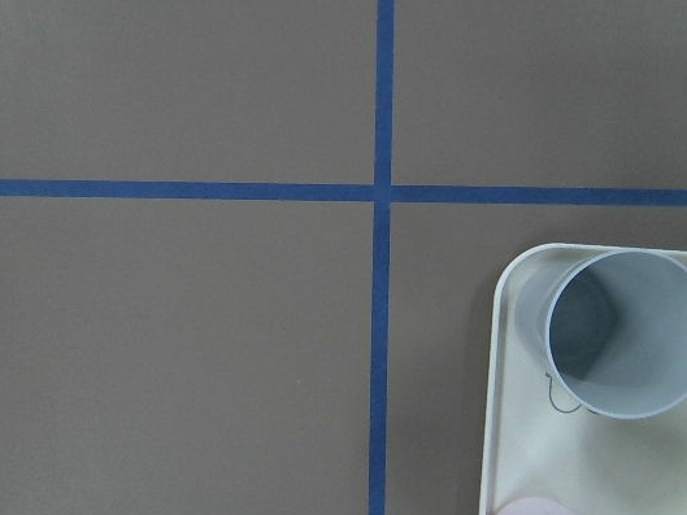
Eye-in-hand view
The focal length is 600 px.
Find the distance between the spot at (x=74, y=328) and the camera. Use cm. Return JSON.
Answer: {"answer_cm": 35.1}
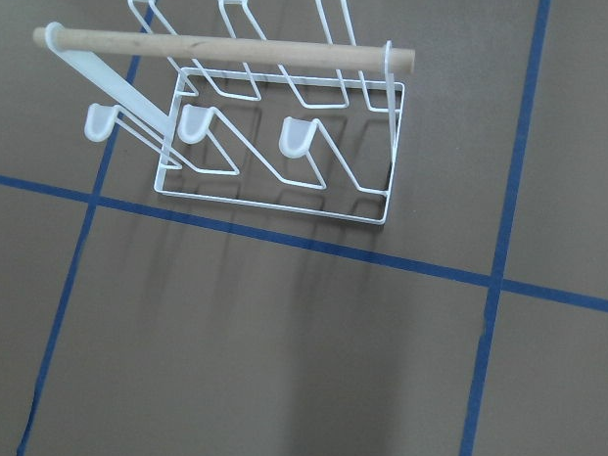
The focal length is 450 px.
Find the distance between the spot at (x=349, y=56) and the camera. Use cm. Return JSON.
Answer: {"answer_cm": 25.0}
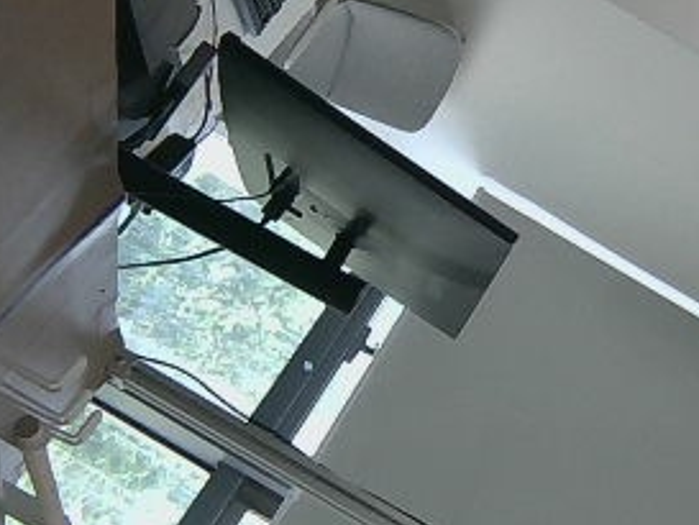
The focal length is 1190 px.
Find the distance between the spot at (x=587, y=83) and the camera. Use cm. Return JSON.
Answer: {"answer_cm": 252.1}
